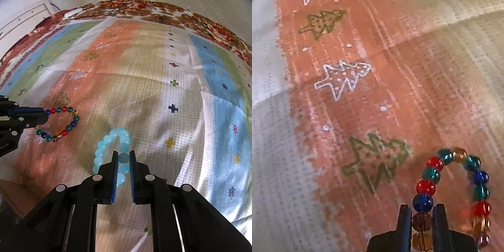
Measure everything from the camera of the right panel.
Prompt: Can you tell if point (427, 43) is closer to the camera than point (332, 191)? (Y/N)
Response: N.

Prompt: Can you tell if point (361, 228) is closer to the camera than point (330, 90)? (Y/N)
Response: Y.

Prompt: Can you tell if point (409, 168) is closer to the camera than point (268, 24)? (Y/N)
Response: Y.

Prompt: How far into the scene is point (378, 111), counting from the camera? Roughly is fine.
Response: It's 17cm away.

